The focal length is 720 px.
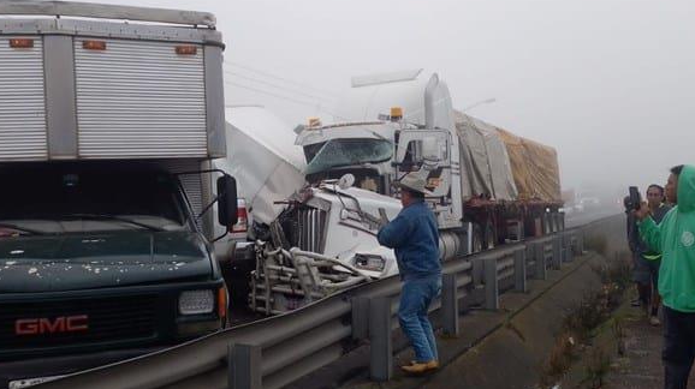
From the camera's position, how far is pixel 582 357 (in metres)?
7.71

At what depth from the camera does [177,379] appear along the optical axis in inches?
143

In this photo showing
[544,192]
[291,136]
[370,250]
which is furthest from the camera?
[544,192]

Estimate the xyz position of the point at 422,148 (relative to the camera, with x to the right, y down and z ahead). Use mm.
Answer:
(1291, -796, 12448)

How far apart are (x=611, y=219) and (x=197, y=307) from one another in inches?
1167

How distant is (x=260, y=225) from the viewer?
1138cm

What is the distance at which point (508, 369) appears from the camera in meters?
7.12

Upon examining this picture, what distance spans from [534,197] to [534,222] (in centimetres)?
124

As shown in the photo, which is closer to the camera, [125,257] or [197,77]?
[125,257]

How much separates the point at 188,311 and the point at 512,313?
5205mm

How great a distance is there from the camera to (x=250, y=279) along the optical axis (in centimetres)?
861

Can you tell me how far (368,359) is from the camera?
6572mm

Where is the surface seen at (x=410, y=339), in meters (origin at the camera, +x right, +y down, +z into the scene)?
(0.51, 1.18, 5.91)

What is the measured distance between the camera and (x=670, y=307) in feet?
16.1

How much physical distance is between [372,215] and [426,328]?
351 cm

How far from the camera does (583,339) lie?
893 centimetres

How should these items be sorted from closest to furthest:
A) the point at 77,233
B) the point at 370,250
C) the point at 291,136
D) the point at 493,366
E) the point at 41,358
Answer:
1. the point at 41,358
2. the point at 77,233
3. the point at 493,366
4. the point at 370,250
5. the point at 291,136

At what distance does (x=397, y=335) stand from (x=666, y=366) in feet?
9.47

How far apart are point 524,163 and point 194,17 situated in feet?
54.0

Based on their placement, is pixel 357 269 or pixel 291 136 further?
pixel 291 136

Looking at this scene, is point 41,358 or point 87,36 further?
point 87,36

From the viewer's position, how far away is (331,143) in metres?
12.7

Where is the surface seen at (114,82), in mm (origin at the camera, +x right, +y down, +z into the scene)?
(-1941, -937, 5964)
